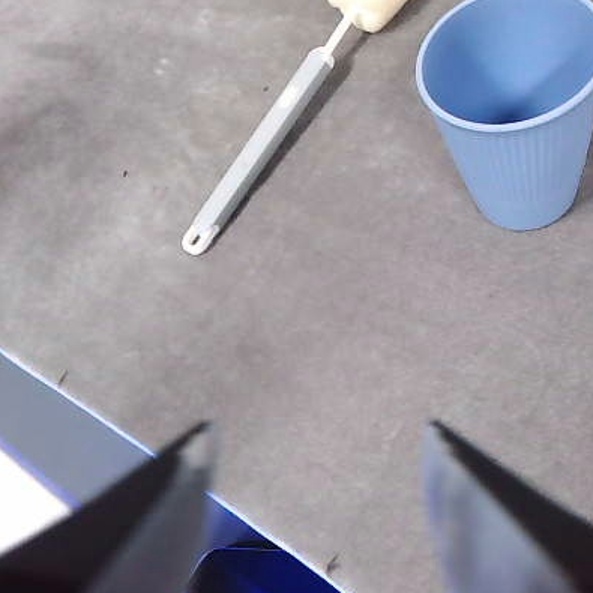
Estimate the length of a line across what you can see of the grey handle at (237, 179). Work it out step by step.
True span ~ 16.3 cm
Edges: (189, 251), (325, 51)
Span in pixels = sqrt((325 - 189)**2 + (251 - 51)**2) = 242 px
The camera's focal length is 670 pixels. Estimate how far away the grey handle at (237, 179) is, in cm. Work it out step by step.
Depth = focal length * true span / span in pixels = 670 * 16.3 / 242 = 45.1 cm
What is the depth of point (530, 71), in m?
0.348
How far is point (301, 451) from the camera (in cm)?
37.3
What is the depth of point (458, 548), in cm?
11.1
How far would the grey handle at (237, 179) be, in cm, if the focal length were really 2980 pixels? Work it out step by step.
Depth = focal length * true span / span in pixels = 2980 * 16.3 / 242 = 200.7 cm
